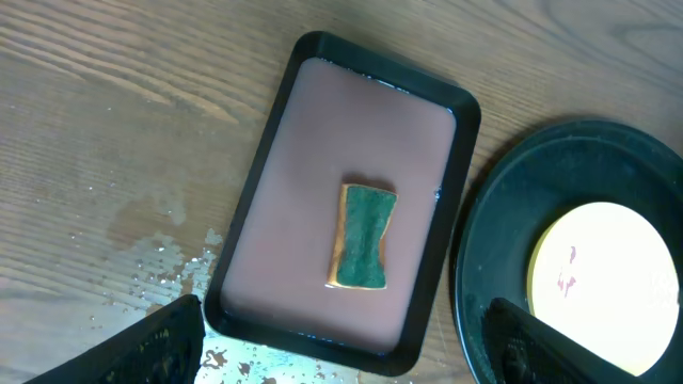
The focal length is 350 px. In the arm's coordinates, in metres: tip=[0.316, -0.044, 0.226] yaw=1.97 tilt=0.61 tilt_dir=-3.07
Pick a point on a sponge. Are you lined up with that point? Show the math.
Sponge: pixel (363, 237)
Where the gripper would land if lowered vertically: (288, 257)
Offset right in the picture ~ 0.068 m
Offset up in the picture ~ 0.019 m
Picture right, in the arm's axes = (cos(yaw), sin(yaw)) = (cos(1.97), sin(1.97)) = (-0.389, 0.921)
Picture up, in the arm's axes = (-sin(yaw), cos(yaw)) = (-0.921, -0.389)
Move = offset right * picture right + offset up * picture up = 0.068 * (-0.389, 0.921) + 0.019 * (-0.921, -0.389) = (-0.044, 0.055) m
Goal = tip + move = (0.316, -0.044) + (-0.044, 0.055) = (0.272, 0.011) m
Length of the move = sqrt((-0.044)**2 + 0.055**2) = 0.070 m
Lined up (within 0.02 m)? 0.070 >= 0.02, so no
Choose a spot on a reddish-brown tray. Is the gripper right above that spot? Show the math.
Reddish-brown tray: pixel (310, 139)
Where the gripper would land if lowered vertically: (288, 257)
Offset right in the picture ~ 0.017 m
Offset up in the picture ~ 0.111 m
Picture right, in the arm's axes = (cos(yaw), sin(yaw)) = (cos(1.97), sin(1.97)) = (-0.389, 0.921)
Picture up, in the arm's axes = (-sin(yaw), cos(yaw)) = (-0.921, -0.389)
Move = offset right * picture right + offset up * picture up = 0.017 * (-0.389, 0.921) + 0.111 * (-0.921, -0.389) = (-0.109, -0.028) m
Goal = tip + move = (0.316, -0.044) + (-0.109, -0.028) = (0.207, -0.072) m
Length of the move = sqrt((-0.109)**2 + (-0.028)**2) = 0.113 m
Lined up (within 0.02 m)? 0.113 >= 0.02, so no
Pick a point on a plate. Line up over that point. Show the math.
Plate: pixel (608, 278)
Where the gripper would land if lowered vertically: (288, 257)
Offset right in the picture ~ 0.348 m
Offset up in the picture ~ -0.025 m
Picture right, in the arm's axes = (cos(yaw), sin(yaw)) = (cos(1.97), sin(1.97)) = (-0.389, 0.921)
Picture up, in the arm's axes = (-sin(yaw), cos(yaw)) = (-0.921, -0.389)
Move = offset right * picture right + offset up * picture up = 0.348 * (-0.389, 0.921) + (-0.025) * (-0.921, -0.389) = (-0.112, 0.330) m
Goal = tip + move = (0.316, -0.044) + (-0.112, 0.330) = (0.204, 0.286) m
Length of the move = sqrt((-0.112)**2 + 0.330**2) = 0.348 m
Lined up to begin with (within 0.02 m)? 0.348 >= 0.02, so no
